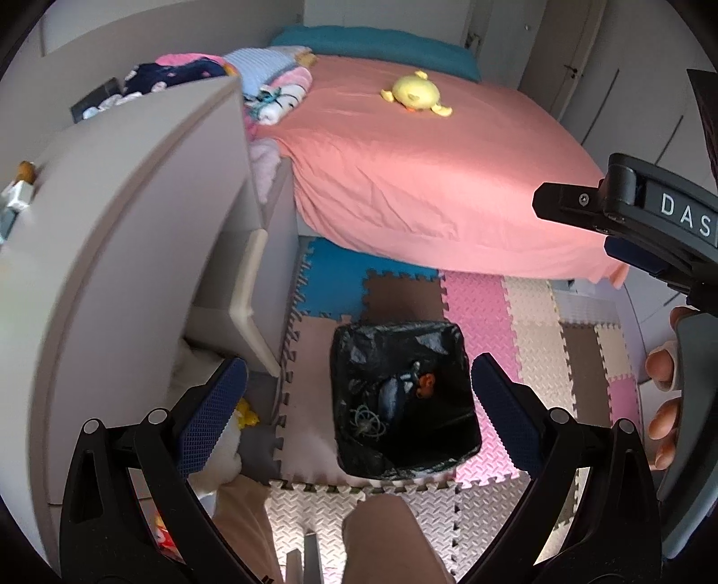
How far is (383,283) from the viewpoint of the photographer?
979 mm

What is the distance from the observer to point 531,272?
970 mm

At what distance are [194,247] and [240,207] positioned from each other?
211 millimetres

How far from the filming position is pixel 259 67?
635 mm

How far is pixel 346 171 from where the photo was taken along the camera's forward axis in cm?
69.4

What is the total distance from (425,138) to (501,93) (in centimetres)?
116.9

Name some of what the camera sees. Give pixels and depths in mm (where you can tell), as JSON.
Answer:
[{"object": "yellow plush", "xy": [415, 95], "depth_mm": 780}, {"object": "thin wire coil", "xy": [369, 421]}, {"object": "pink sheet", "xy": [426, 171], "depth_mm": 690}, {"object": "grey cabinet", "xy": [135, 234], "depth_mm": 162}, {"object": "black bag", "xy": [442, 342], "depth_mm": 694}]

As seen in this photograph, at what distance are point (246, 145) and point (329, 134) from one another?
1.265ft

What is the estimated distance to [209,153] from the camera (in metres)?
0.257

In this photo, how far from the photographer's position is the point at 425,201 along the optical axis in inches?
29.59

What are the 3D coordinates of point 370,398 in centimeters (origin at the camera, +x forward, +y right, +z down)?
(69.2, 2.9, 29.1)

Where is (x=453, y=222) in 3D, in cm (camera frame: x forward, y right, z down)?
(80.1, 28.8, -19.9)

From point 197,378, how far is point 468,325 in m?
0.848

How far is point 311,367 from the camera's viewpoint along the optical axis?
0.801m

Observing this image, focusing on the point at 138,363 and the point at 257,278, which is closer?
the point at 138,363

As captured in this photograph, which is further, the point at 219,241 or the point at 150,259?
the point at 219,241

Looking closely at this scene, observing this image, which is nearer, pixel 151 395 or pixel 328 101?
pixel 151 395

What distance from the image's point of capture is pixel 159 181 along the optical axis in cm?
18.0
